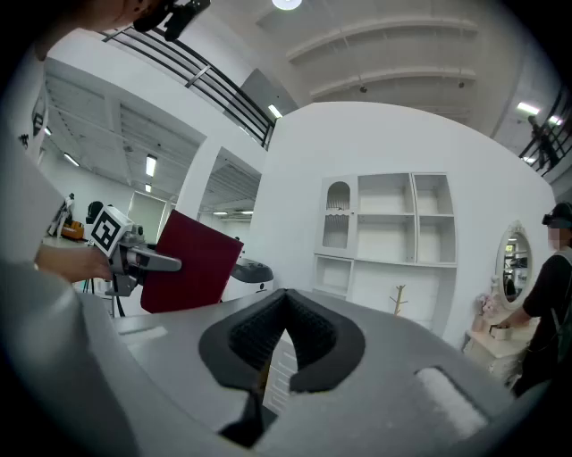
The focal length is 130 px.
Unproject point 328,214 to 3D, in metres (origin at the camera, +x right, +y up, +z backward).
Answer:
(0.317, 0.084, -0.992)

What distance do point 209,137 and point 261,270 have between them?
1581 mm

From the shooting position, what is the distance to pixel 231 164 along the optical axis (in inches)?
74.36

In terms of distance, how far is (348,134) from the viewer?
4.184 ft

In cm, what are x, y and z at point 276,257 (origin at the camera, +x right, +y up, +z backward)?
(-11.0, -35.7, -148.4)

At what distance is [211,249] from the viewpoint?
0.769ft

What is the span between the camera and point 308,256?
126.2 cm

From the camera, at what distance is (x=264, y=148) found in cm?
208.1

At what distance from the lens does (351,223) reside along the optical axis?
2.886ft

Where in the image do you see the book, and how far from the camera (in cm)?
(188, 260), 21.4 cm

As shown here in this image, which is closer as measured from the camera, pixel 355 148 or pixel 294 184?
pixel 355 148

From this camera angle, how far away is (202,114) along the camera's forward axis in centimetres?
115.0

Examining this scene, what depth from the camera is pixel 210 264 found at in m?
0.23

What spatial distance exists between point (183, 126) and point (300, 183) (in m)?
1.51

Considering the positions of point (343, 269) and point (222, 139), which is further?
point (222, 139)

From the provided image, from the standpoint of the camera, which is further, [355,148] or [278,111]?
[278,111]

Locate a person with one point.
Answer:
(546,303)

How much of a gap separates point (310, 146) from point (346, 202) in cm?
103.4

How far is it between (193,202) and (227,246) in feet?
4.38
